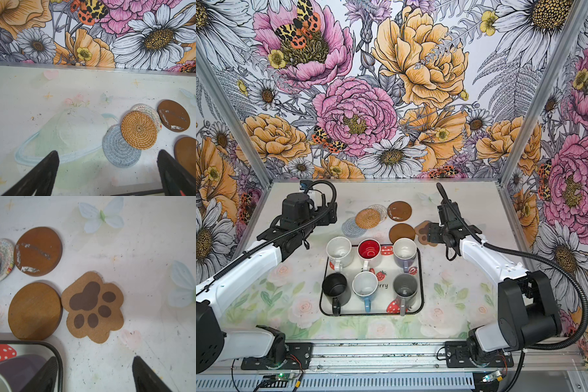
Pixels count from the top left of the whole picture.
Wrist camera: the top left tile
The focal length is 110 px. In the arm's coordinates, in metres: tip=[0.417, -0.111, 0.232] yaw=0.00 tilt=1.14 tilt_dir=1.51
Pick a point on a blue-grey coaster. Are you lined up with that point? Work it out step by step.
Blue-grey coaster: at (121, 148)
Where the gripper would land if lowered straight down: (96, 177)
Error right in the picture: about 0.063 m
Error up in the picture: about 0.059 m
Picture right, in the arm's axes = (cos(yaw), sin(yaw)) = (cos(0.00), sin(0.00)) = (1.000, 0.000)
Picture up, in the arm's axes = (-sin(yaw), cos(yaw)) = (0.000, 1.000)
Move = error right * picture right + error up * picture up = 0.063 * (1.000, 0.000) + 0.059 * (0.000, 1.000) = (0.063, 0.059) m
Target = tip + move = (0.417, -0.111) + (0.063, 0.059) = (0.480, -0.052) m
Distance to move = sqrt(0.063^2 + 0.059^2) = 0.086 m
Lined up (within 0.02 m)? 0.086 >= 0.02, so no
